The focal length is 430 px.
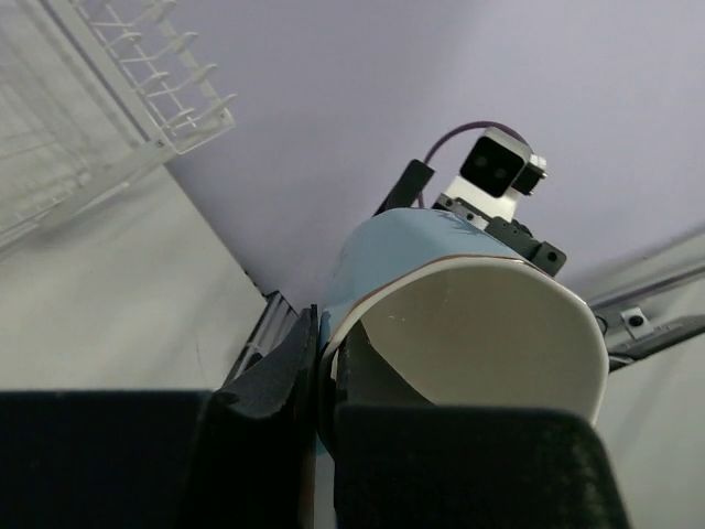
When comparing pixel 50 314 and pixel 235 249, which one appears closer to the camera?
pixel 50 314

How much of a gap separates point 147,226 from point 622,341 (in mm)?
865

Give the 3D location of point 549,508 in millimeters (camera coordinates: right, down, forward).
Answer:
(14, 16, 29)

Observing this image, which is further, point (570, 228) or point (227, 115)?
point (570, 228)

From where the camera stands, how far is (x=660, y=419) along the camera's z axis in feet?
3.535

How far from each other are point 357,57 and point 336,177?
204 millimetres

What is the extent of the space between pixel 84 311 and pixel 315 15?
541 mm

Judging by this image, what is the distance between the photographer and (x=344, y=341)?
11.1 centimetres

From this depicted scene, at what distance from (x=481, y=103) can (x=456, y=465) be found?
0.770 m

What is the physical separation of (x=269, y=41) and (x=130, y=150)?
0.290 m

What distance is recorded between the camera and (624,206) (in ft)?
2.585

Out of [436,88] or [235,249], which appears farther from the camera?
[235,249]

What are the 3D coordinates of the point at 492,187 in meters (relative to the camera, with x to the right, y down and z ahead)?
(0.114, -0.064, 0.347)

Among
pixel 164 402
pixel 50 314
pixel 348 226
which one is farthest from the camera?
pixel 348 226

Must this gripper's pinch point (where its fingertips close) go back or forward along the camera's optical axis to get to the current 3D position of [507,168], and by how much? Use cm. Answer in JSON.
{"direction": "forward", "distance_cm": 18.7}

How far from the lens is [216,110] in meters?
0.511

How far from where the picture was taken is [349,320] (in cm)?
11.5

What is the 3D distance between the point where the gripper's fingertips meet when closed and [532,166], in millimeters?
252

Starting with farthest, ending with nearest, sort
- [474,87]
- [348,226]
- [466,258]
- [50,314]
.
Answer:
[348,226], [474,87], [50,314], [466,258]

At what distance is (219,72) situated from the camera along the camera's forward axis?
72.0 centimetres

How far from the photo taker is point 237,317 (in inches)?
30.52

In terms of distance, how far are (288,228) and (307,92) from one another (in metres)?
0.258

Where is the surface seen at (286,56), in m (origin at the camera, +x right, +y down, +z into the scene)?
(-0.104, -0.344, 0.700)

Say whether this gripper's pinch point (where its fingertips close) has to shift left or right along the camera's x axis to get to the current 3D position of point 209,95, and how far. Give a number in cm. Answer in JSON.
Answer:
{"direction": "left", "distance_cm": 16.6}

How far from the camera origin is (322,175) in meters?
0.792

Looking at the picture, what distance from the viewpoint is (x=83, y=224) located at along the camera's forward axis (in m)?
0.567

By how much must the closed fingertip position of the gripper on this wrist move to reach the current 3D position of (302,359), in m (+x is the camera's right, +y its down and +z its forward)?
(-0.005, 0.003, -0.052)
